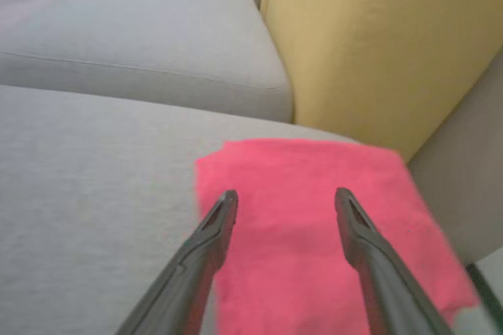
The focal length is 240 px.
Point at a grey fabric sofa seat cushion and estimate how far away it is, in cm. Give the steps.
Pixel: (162, 40)
Opposite edges: (27, 20), (276, 53)
Apparent size = sqrt((276 - 27)^2 + (53 - 20)^2) = 251 px
Physical size: about 47.7 cm
Depth = focal length * physical size / apparent size = 240 * 47.7 / 251 = 45.6 cm
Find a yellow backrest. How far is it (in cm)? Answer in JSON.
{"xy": [388, 42], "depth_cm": 38.7}
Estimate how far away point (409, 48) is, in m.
0.40
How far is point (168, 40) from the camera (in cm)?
45.3
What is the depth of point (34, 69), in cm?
37.1
